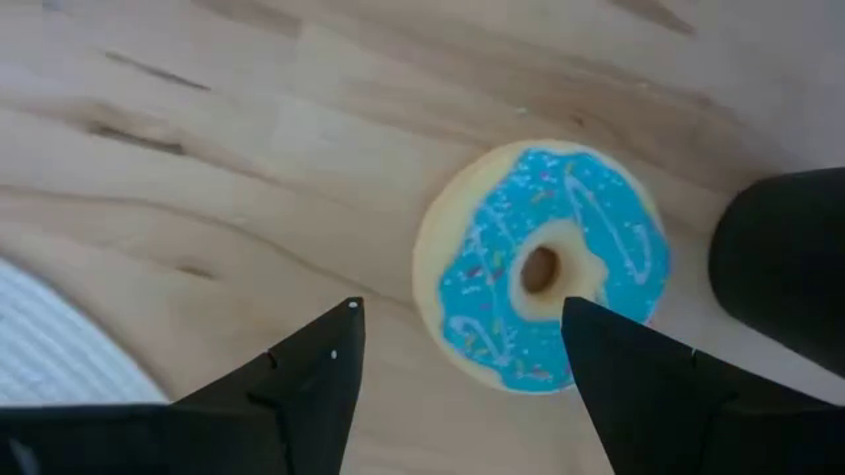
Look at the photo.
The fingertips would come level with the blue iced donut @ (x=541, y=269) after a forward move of 0.030m.
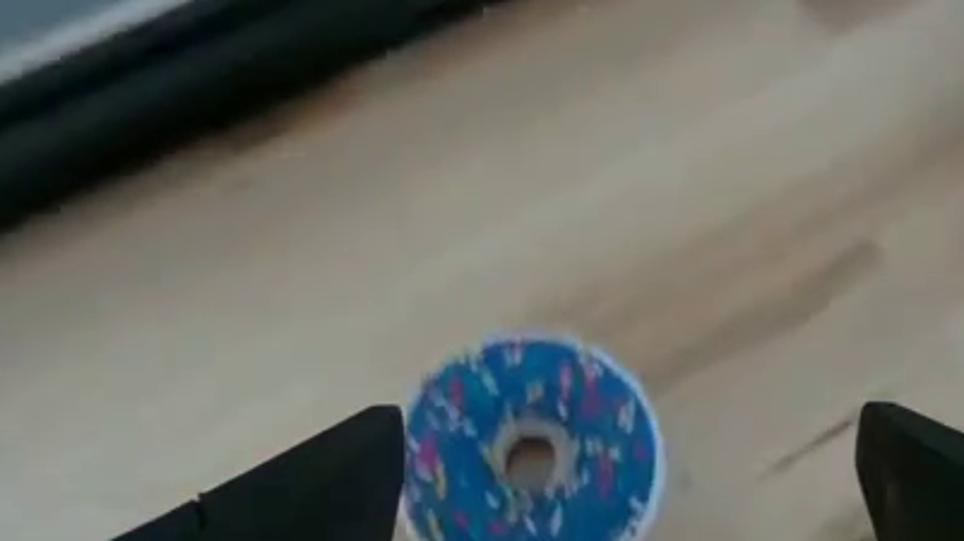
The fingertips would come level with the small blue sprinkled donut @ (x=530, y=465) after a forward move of 0.017m.
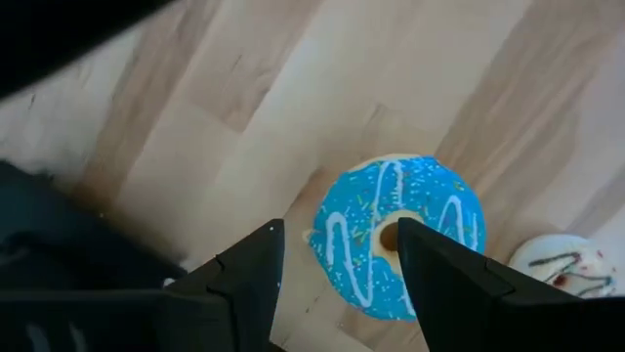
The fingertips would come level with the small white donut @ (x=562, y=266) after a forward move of 0.038m.
